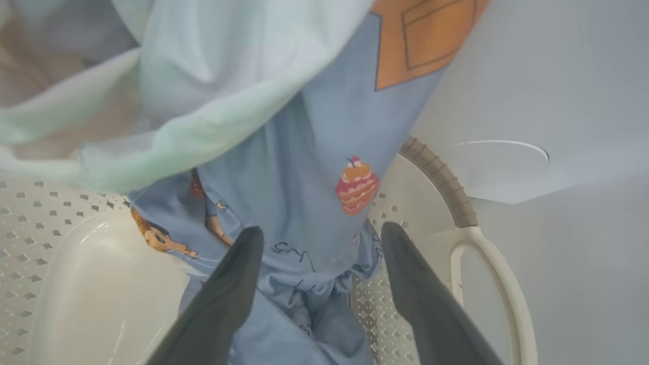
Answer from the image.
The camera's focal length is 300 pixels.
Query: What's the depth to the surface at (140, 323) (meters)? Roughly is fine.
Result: Approximately 0.22 meters.
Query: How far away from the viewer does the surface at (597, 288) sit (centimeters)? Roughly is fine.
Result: I'd estimate 34 centimeters.
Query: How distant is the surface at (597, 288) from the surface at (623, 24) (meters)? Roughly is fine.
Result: It comes to 0.37 meters.
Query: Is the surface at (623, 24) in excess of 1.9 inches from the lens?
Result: Yes
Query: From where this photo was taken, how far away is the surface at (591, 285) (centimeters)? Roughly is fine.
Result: The camera is 34 centimeters from the surface at (591, 285).
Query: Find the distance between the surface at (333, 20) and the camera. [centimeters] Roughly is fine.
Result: Close to 6 centimeters.
